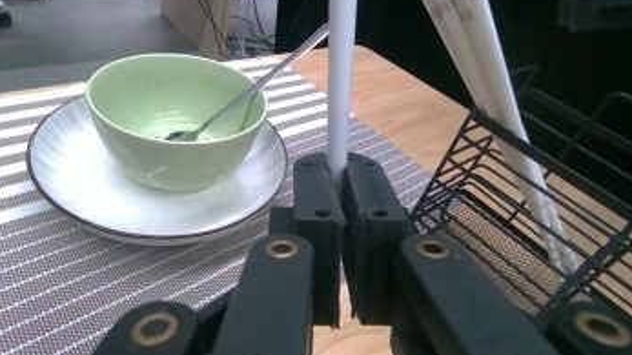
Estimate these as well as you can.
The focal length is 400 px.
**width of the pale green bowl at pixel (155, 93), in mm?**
My estimate is 101 mm.

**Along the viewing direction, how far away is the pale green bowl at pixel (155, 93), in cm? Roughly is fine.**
It's roughly 31 cm from the lens.

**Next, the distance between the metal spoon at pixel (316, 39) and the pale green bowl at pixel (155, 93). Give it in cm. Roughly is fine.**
13 cm or so.

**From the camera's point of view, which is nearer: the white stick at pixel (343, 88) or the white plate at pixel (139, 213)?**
Going with the white stick.

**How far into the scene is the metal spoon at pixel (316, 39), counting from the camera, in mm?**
Maybe 302 mm.

